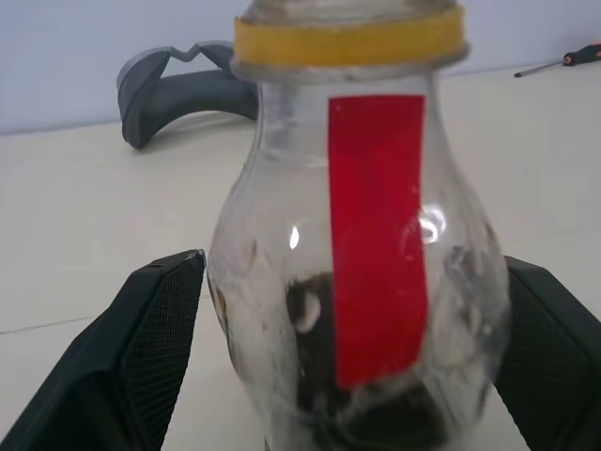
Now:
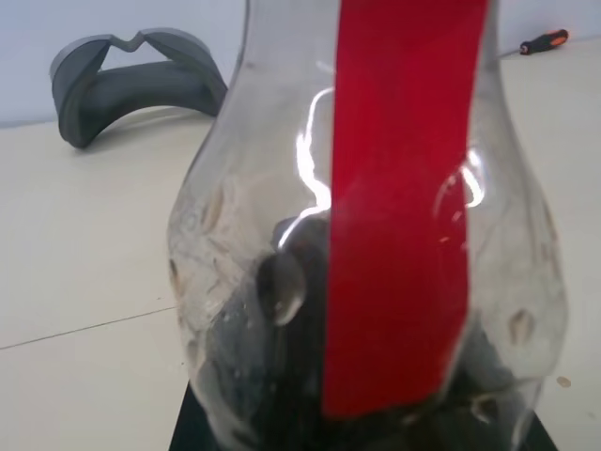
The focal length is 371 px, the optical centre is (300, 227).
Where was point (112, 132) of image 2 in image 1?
[166, 134]
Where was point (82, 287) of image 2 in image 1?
hidden
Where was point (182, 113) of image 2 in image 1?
[229, 117]
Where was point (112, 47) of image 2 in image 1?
[171, 58]
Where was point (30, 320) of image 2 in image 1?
[104, 296]
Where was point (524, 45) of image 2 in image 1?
[568, 56]
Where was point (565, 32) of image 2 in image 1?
out of view
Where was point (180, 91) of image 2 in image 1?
[229, 98]
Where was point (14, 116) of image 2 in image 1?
[81, 117]
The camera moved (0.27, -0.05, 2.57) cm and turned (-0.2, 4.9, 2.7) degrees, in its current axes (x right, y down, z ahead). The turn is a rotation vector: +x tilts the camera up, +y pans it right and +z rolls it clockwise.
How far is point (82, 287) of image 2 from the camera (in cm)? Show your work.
In image 1: hidden, so can't triangulate
Depth by eye ≈ 20.1 cm
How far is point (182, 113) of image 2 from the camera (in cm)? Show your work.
In image 1: (229, 117)
Lens distortion: small
Without the rotation = (229, 117) rotated by (0.2, -4.9, -2.7) degrees = (190, 118)
Disparity in x = 190 - 182 = 8 px, too small to triangulate
Depth by eye ≈ 43.5 cm
